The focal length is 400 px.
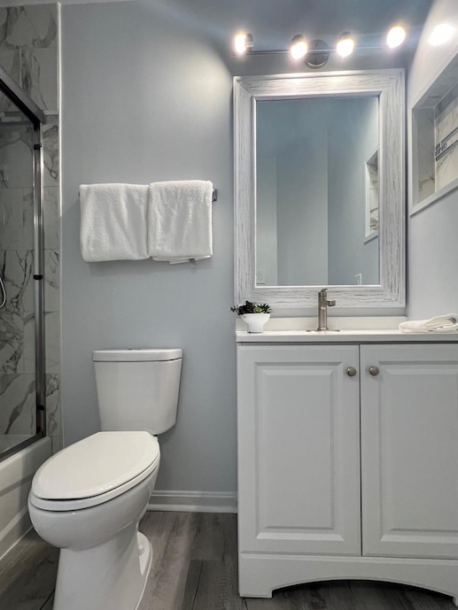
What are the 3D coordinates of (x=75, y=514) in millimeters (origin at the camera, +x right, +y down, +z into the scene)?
(-389, 533, 973)

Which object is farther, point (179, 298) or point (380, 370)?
point (179, 298)

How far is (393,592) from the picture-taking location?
4.18 feet

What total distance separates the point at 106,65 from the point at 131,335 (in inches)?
50.8

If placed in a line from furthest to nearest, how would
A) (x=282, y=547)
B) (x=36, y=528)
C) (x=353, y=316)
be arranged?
1. (x=353, y=316)
2. (x=282, y=547)
3. (x=36, y=528)

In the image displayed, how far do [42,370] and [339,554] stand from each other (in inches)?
58.2

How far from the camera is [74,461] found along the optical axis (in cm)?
119

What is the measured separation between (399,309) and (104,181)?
4.89 feet

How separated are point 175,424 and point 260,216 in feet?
3.42

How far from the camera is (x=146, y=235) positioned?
1821 millimetres

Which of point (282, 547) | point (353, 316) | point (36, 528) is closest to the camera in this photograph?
point (36, 528)

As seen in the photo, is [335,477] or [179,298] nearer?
[335,477]

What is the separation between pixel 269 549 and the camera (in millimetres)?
1240

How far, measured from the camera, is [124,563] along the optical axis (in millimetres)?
1152

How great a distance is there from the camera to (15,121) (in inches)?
71.8

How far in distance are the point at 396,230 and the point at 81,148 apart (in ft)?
4.97

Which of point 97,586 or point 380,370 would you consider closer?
point 97,586

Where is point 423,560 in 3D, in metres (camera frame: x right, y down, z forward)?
(0.60, 0.80, 1.23)

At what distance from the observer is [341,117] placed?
1.85 meters

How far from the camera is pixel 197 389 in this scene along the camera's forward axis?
6.09 ft

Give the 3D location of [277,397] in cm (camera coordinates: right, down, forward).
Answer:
(16, 30, 127)

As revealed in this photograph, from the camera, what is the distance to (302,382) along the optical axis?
1.28m

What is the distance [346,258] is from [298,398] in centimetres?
81
